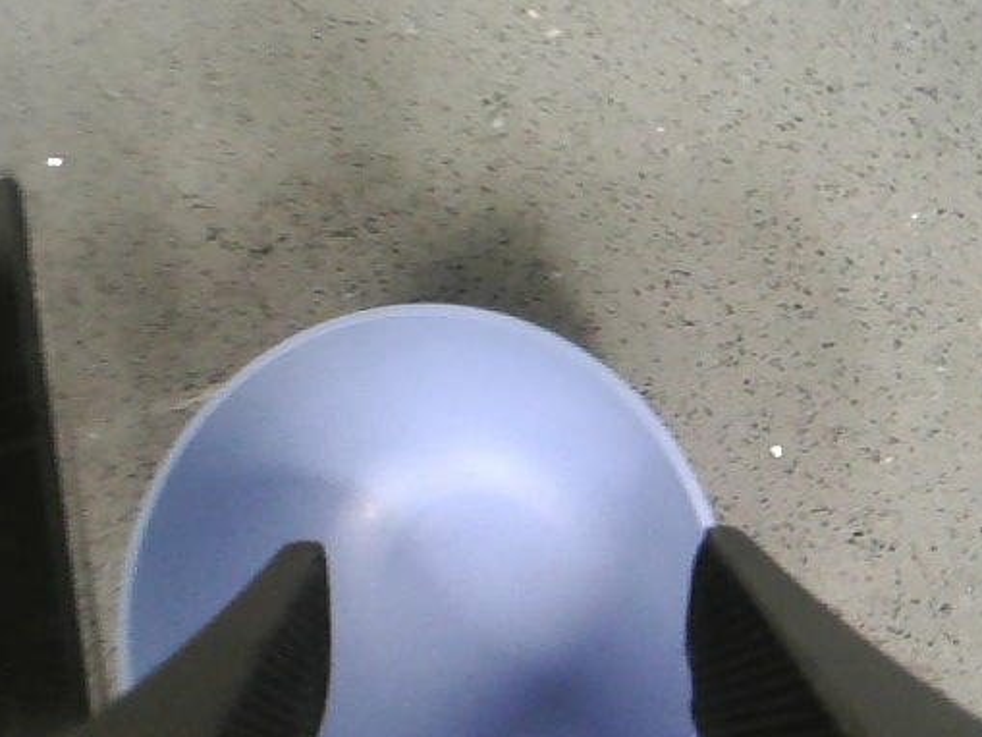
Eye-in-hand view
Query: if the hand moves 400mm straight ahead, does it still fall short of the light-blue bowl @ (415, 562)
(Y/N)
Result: N.
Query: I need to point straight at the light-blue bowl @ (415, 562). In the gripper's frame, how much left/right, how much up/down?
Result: Left: 30mm, down: 95mm.
